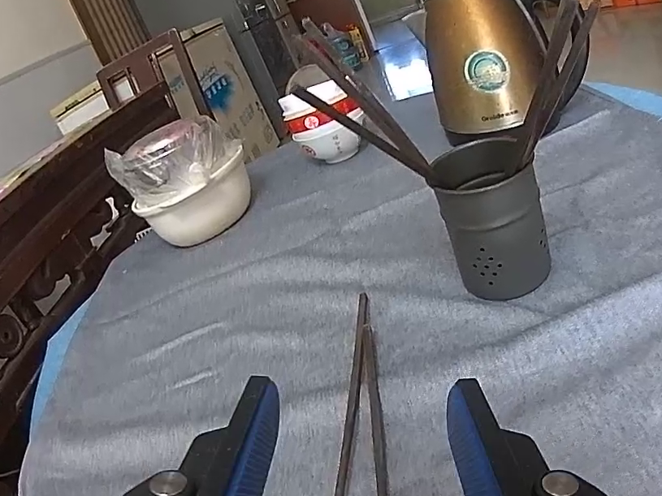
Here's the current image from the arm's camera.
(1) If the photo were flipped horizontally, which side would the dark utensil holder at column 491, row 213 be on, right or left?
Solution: left
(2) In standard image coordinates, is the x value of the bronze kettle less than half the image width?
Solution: no
